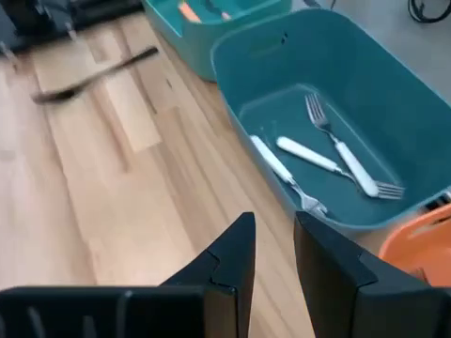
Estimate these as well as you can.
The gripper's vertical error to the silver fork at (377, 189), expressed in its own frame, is 99 mm down.
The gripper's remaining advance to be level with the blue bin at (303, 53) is 364 mm.
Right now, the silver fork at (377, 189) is 310 mm from the gripper tips.
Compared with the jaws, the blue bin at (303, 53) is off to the right.
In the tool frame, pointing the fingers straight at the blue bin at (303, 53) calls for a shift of 67 mm right and 61 mm up.
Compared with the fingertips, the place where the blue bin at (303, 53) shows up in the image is higher.
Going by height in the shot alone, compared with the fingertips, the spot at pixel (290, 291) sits lower.
